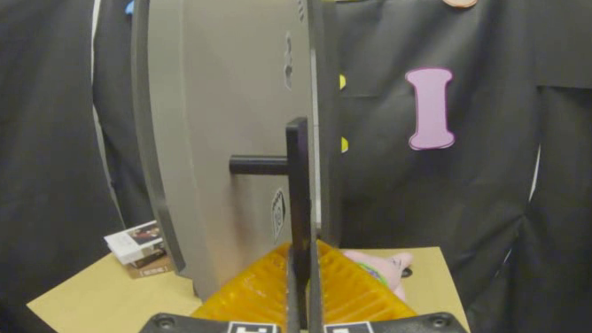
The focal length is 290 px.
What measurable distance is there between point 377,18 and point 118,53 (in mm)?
1065

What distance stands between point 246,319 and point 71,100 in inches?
52.19

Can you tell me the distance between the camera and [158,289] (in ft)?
2.309

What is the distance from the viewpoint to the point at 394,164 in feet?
2.966

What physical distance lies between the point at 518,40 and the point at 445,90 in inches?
14.41

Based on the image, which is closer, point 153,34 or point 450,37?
point 153,34

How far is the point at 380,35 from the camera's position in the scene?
0.788 metres

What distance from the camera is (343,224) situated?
3.330 feet

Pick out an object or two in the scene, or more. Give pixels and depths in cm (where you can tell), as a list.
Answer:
- grey shoe cabinet door [221, 104]
- pink shoe [385, 267]: 66.3 cm
- tan table [115, 306]: 58.7 cm

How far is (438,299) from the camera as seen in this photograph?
59.5cm

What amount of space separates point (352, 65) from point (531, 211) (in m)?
0.882

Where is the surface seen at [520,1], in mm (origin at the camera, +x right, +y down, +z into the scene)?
(781, -625, 604)

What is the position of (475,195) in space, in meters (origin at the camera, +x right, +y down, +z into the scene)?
(0.621, 0.129, 0.872)

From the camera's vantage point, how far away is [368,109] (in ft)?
2.856

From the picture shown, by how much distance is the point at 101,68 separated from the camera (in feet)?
3.376

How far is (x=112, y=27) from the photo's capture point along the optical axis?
980mm

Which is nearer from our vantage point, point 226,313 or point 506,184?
point 226,313

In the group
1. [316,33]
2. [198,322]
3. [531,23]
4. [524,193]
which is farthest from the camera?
[524,193]
